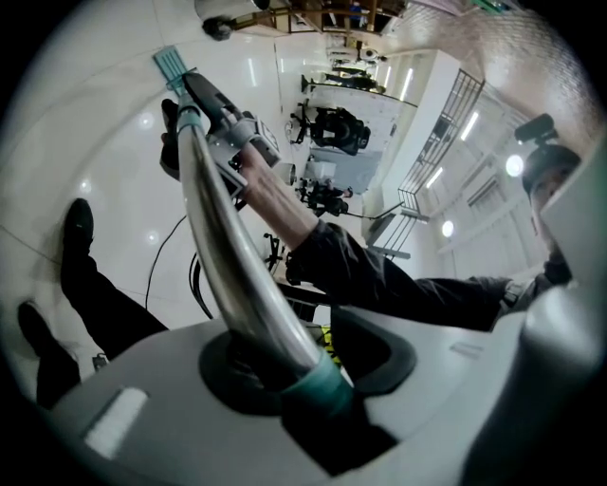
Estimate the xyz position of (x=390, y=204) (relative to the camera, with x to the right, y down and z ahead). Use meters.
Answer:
(2.685, -1.166, 4.007)

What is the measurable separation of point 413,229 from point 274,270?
439.6 centimetres

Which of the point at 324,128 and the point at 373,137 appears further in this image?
the point at 373,137

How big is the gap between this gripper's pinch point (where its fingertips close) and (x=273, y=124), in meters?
1.762

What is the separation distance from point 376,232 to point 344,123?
10.191 feet

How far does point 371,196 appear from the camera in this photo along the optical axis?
4528 mm

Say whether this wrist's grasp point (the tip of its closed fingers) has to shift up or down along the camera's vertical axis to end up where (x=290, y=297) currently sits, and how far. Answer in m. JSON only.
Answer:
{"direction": "down", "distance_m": 0.895}

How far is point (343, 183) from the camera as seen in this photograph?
3.873m

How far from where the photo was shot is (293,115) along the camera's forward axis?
60.32 inches

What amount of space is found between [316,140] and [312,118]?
0.418 meters

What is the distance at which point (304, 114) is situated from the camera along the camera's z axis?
1700mm

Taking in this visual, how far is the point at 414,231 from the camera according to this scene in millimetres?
3912

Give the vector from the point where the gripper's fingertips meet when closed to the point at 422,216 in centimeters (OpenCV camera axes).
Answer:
(389.2, -87.7, 379.2)

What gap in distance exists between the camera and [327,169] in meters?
3.411

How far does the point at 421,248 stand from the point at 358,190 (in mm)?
2645

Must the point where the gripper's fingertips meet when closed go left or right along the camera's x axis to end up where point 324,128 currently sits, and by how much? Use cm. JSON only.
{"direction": "right", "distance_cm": 27.3}

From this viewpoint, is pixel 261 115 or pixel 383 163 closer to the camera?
pixel 261 115

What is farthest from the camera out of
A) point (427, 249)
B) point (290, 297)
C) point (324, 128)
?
point (427, 249)

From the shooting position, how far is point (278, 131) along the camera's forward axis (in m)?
1.405

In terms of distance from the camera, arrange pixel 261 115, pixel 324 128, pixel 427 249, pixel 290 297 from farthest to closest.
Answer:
pixel 427 249 → pixel 290 297 → pixel 324 128 → pixel 261 115

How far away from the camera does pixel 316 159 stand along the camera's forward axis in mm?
3362

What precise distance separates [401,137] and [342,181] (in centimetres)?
212.2

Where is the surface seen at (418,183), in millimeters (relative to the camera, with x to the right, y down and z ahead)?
(4043, -2059, 4059)

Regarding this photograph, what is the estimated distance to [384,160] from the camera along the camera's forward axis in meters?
3.687

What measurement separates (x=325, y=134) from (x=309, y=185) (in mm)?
1656

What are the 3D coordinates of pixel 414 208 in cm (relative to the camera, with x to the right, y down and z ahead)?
(373.9, -113.3, 407.1)

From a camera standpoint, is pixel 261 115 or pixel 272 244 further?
pixel 272 244
